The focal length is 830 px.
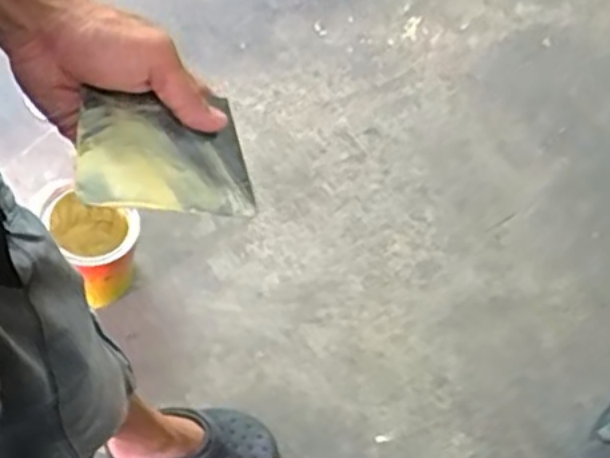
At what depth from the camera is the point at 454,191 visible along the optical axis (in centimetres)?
165.8

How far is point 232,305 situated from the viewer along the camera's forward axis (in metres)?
1.42

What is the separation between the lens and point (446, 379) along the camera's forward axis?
146.3 centimetres

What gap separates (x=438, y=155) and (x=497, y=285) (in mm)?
270

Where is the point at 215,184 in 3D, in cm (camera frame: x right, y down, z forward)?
(-5.7, -2.8, 52.4)

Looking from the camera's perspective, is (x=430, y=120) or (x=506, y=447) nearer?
(x=506, y=447)

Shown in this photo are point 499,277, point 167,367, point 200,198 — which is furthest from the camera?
point 499,277

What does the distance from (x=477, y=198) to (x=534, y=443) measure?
46.3cm

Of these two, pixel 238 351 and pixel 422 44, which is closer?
pixel 238 351

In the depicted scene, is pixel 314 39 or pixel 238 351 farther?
pixel 314 39

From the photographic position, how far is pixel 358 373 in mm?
1422

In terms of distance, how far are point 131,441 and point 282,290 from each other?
0.42 metres

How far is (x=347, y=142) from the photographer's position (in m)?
1.63

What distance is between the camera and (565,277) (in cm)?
163.6

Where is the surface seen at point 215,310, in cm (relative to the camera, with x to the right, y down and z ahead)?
(-15.2, 13.8, 140.6)

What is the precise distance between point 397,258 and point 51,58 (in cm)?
111.7

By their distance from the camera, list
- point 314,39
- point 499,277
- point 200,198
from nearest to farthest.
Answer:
point 200,198, point 499,277, point 314,39

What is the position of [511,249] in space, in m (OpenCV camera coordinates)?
(0.351, 0.040, 1.619)

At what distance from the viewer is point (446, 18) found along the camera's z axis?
1.84 m

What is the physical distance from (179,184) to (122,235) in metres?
0.85

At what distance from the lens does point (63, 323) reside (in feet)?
2.14

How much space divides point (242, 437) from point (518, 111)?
873mm

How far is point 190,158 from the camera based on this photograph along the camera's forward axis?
526mm
